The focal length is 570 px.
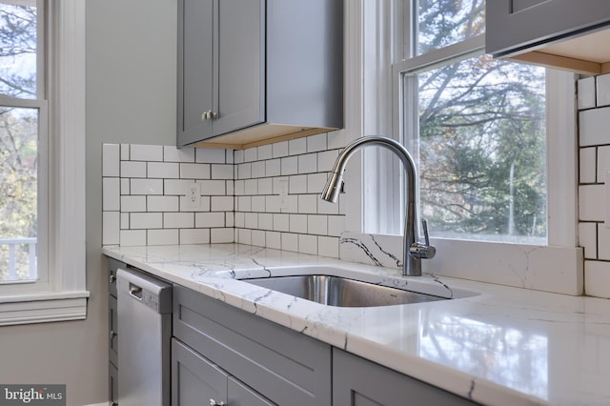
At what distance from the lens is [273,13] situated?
6.64 feet

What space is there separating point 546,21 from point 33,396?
260 cm

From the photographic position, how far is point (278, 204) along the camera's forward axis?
2.59m

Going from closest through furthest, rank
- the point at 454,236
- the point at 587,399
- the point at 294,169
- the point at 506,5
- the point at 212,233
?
the point at 587,399, the point at 506,5, the point at 454,236, the point at 294,169, the point at 212,233

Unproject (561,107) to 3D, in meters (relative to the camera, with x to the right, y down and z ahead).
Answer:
(0.60, -0.22, 1.33)

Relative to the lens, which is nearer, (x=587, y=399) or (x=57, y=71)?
(x=587, y=399)

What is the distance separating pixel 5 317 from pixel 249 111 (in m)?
1.48

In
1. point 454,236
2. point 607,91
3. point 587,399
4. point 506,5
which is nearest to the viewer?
point 587,399

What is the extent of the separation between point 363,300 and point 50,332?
5.48ft

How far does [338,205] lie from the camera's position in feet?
7.07

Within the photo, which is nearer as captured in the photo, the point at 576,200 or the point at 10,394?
the point at 576,200

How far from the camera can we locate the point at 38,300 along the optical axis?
258 centimetres

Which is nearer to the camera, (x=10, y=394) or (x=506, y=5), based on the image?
(x=506, y=5)

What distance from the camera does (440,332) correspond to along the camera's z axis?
0.90 m

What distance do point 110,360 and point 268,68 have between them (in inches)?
64.5

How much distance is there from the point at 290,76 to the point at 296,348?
1202 mm

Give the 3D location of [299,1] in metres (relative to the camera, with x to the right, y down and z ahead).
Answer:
(-0.02, -0.73, 2.08)

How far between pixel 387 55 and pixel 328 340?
1.37m

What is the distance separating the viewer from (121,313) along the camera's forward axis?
2334mm

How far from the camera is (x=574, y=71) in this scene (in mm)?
1172

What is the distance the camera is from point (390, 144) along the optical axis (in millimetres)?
1611

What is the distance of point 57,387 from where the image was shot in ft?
8.70

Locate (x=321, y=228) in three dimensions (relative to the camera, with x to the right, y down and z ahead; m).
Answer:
(0.07, 0.10, 2.26)
